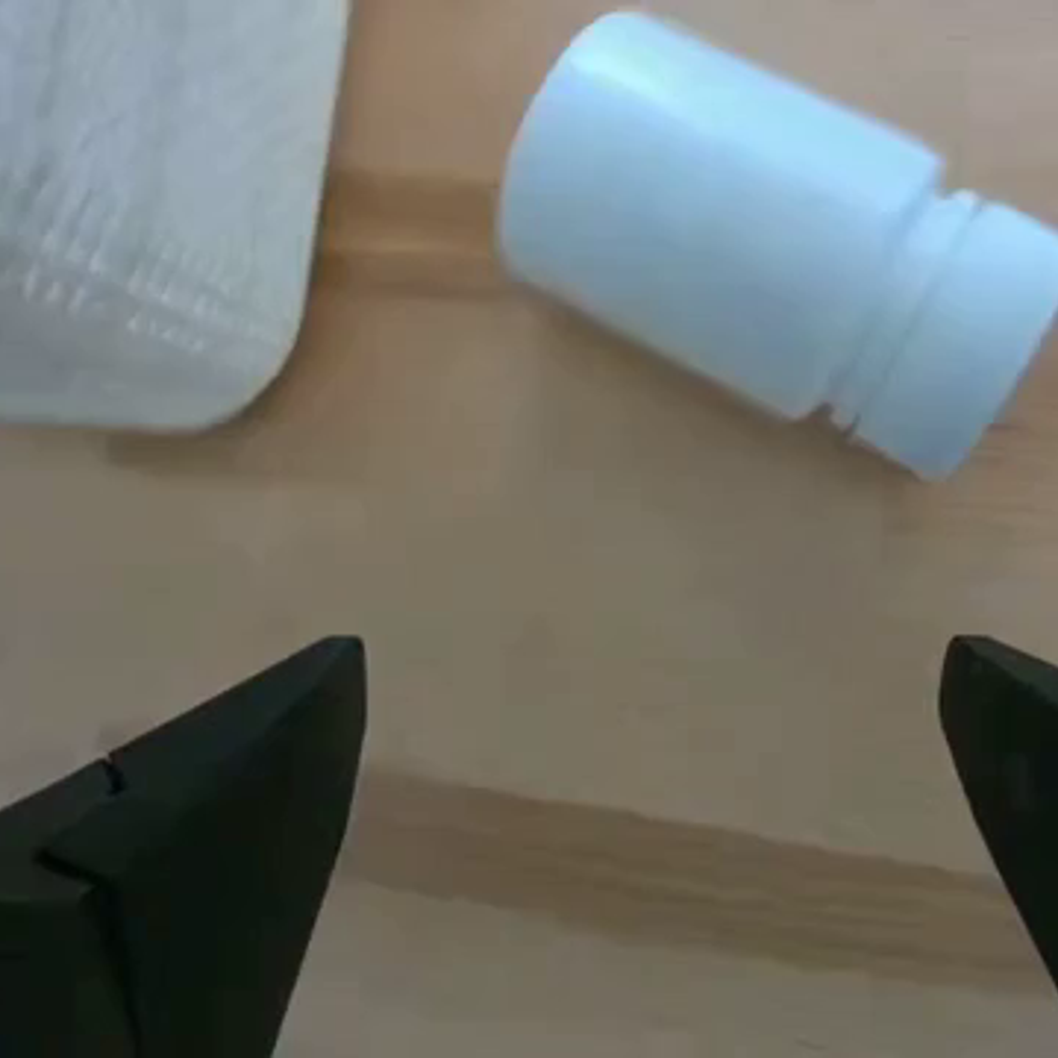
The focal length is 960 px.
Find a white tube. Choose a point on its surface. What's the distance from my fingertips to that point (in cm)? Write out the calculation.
Where the fingertips would meet: pixel (685, 695), depth ≈ 10.9 cm
White tube: pixel (733, 218), depth ≈ 12.3 cm
Ahead = object depth − fingertip depth = 12.3 − 10.9 = 1.4 cm
Right of the fingertips ≈ 0.8 cm
Down from the fingertips ≈ -5.9 cm
Distance = √(ahead² + right² + down²) = √(1.4² + 0.8² + (-5.9)²) = 6.1 cm
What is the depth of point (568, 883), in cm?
15.5
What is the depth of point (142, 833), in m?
0.061
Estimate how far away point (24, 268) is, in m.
0.104
